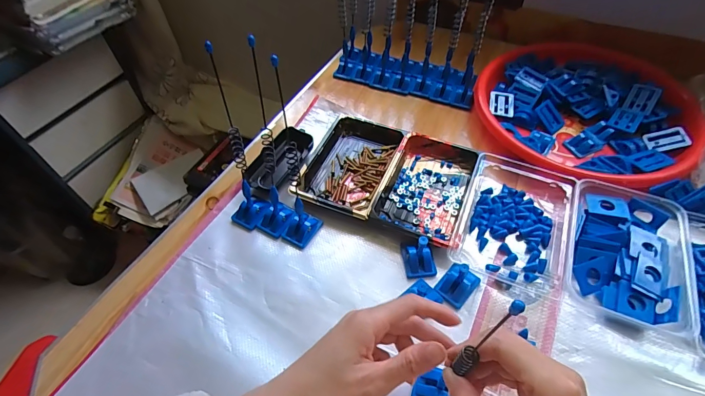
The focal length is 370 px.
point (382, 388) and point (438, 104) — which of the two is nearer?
point (382, 388)

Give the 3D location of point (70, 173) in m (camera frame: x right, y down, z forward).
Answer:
(-0.778, -0.067, 1.023)

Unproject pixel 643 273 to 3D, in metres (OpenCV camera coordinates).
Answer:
(0.303, 0.078, 0.387)

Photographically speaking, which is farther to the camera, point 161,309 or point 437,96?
point 437,96

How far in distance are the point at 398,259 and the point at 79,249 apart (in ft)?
4.17

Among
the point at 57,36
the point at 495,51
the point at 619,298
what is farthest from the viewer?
the point at 57,36

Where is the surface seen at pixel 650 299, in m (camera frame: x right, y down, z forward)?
(0.304, 0.104, 0.379)

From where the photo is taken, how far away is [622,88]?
563 millimetres

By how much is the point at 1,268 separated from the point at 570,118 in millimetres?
1737

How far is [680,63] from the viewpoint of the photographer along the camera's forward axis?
0.57m

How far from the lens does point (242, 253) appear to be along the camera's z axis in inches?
17.29

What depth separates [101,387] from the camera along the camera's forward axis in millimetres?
351

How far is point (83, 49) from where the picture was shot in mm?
927

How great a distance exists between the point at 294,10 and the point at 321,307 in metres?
1.38

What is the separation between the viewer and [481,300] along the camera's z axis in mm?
397

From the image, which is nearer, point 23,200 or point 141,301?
point 141,301

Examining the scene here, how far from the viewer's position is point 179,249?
17.41 inches

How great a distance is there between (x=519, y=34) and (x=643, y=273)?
0.51 m

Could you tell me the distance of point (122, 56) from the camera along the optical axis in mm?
1050

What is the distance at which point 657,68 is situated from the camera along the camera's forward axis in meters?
0.59

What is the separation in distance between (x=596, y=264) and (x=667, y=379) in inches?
4.54

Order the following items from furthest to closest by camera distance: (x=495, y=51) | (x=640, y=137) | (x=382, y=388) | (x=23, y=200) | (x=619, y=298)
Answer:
1. (x=23, y=200)
2. (x=495, y=51)
3. (x=640, y=137)
4. (x=619, y=298)
5. (x=382, y=388)

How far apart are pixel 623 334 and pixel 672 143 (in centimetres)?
29.7
